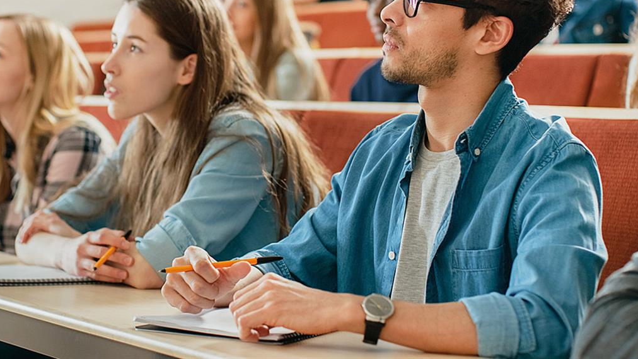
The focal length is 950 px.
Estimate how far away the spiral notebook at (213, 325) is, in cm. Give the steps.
Opposite edges: (135, 317), (316, 336)
Actual span ≈ 23.9 cm
Span in the image = √((316 - 135)² + (336 - 317)²) = 182 px
Distance from the camera = focal length × actual span / span in the image = 950 × 23.9 / 182 = 124.8 cm
